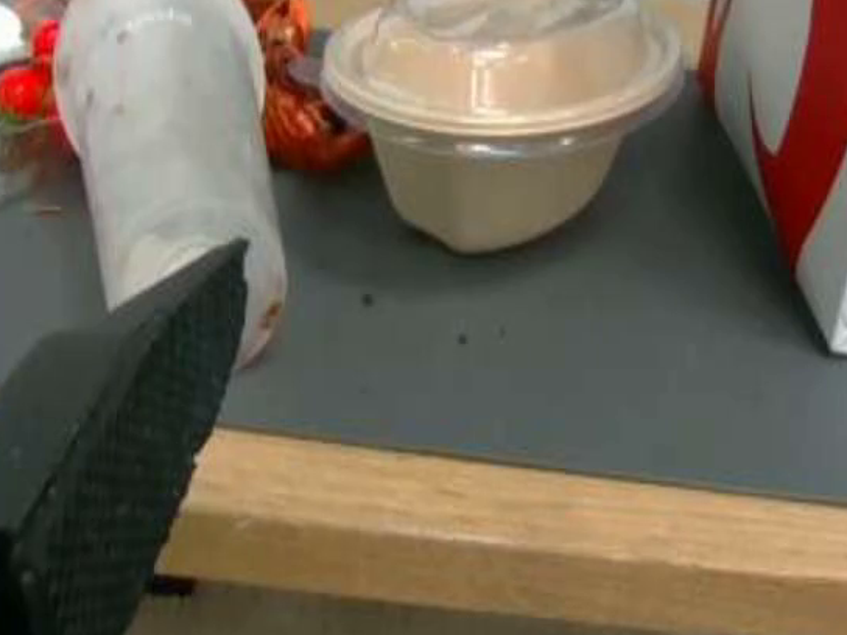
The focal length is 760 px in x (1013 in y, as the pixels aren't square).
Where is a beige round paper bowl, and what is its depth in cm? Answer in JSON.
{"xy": [499, 86], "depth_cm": 31.3}
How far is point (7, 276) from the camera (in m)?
0.32
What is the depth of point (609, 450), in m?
0.26
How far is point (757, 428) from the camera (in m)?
0.27
